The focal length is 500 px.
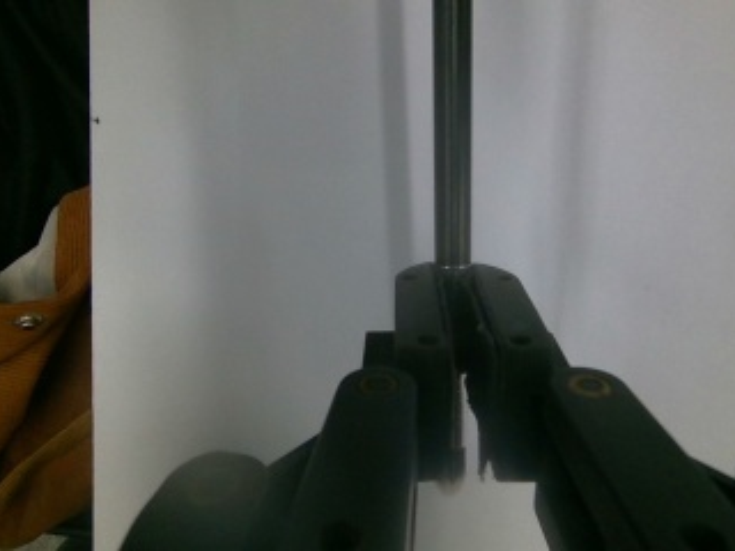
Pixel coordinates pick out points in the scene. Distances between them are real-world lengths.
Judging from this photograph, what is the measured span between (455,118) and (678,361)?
4.71 inches

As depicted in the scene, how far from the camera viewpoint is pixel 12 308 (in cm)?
18.8

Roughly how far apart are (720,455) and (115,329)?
200 millimetres

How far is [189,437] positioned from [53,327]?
3.14 inches

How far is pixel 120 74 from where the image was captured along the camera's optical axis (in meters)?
0.168

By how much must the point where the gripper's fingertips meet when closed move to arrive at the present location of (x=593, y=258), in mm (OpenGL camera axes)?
(52, 12, -37)

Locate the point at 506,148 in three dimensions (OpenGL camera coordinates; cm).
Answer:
(4.3, 3.9, -15.0)

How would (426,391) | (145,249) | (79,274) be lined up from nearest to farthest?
1. (426,391)
2. (145,249)
3. (79,274)

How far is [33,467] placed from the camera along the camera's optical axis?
23.7 cm

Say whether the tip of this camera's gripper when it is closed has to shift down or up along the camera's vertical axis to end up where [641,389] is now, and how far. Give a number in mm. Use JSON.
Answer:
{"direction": "down", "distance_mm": 29}

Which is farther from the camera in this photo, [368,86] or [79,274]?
[79,274]

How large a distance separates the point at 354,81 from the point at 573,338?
106mm

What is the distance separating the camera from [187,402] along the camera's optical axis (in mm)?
173

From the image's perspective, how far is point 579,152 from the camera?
0.147 m

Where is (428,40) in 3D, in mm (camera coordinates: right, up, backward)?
(19, 72, -151)

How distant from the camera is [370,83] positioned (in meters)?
0.156

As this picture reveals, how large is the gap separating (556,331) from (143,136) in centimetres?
14.7

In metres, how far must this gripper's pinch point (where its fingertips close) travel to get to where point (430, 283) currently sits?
0.022

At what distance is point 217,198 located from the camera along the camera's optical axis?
0.166m

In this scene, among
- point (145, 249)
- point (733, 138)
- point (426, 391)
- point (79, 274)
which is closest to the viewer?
point (426, 391)

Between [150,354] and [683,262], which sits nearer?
[683,262]

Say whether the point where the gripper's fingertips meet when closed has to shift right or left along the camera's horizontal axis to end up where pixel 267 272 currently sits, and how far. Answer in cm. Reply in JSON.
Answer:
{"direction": "left", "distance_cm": 5.0}

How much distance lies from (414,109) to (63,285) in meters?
0.153

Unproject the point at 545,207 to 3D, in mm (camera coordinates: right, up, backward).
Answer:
(55, 21, -150)

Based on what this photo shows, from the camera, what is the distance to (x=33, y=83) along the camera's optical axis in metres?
0.248

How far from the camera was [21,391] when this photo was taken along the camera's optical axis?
0.216 metres
